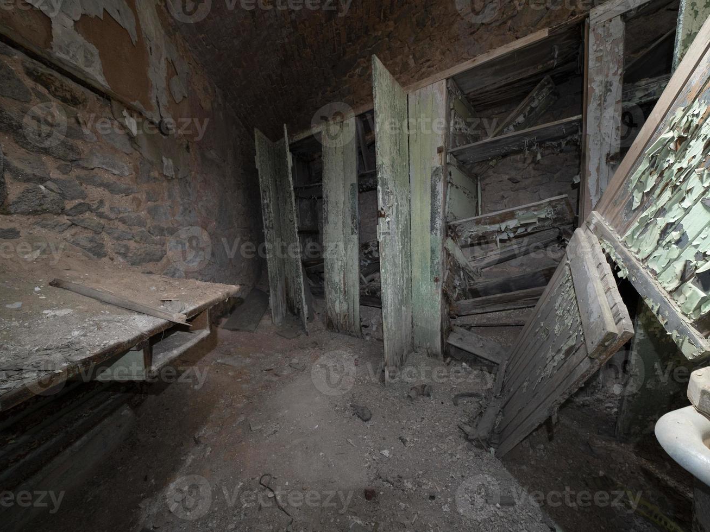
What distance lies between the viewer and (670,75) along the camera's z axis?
148cm

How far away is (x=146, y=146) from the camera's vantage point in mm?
2413

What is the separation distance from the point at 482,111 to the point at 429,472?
3.30m

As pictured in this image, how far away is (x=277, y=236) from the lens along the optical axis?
3761 millimetres

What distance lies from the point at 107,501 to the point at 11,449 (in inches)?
20.1

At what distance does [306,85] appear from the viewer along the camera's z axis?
372 centimetres

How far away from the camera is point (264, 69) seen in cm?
353

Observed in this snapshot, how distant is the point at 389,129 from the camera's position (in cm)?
214

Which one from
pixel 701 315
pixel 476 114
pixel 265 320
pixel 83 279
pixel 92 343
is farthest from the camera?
pixel 265 320

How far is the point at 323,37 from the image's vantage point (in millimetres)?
3208

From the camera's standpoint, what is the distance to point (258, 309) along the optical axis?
3.80m

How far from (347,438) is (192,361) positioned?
5.83ft

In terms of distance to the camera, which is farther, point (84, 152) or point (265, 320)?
point (265, 320)

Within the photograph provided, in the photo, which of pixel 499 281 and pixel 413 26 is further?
pixel 413 26

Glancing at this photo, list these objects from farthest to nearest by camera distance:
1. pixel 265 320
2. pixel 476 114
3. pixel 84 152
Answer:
1. pixel 265 320
2. pixel 476 114
3. pixel 84 152

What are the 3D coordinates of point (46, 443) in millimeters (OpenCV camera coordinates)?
(-1560, 909, 1405)

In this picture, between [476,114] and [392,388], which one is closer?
[392,388]

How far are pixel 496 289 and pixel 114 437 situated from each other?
3002 mm

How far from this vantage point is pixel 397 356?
2.36 meters

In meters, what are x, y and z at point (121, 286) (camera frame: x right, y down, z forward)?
(-1.36, 0.12, 1.59)

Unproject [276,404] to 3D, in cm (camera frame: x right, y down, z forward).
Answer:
(-63, 115, 214)

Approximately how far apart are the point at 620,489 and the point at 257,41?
17.1ft

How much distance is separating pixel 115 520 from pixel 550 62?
160 inches
